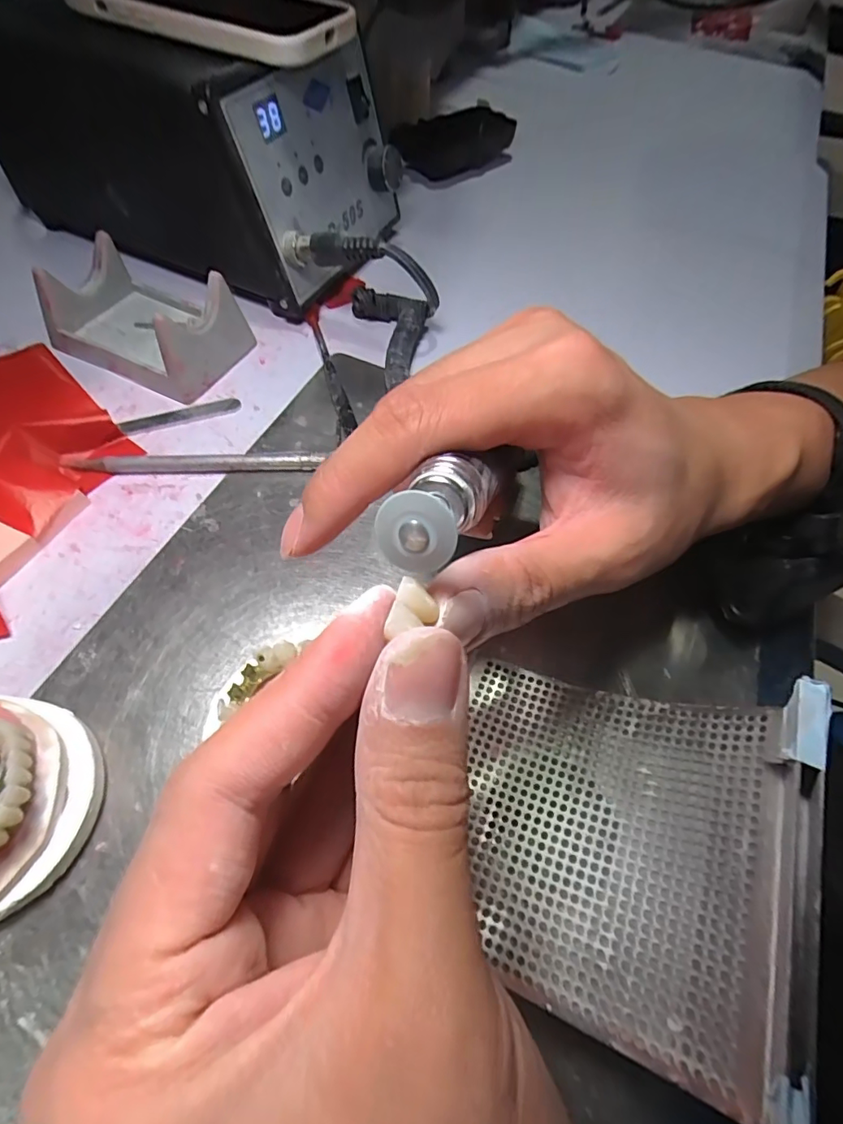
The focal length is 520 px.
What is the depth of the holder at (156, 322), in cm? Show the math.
Opposite edges: (35, 267), (243, 357)
Physical size: about 13.0 cm
Size in pixels = sqrt((243 - 35)^2 + (357 - 267)^2) = 227 px
Depth = focal length * physical size / size in pixels = 520 * 13.0 / 227 = 29.8 cm
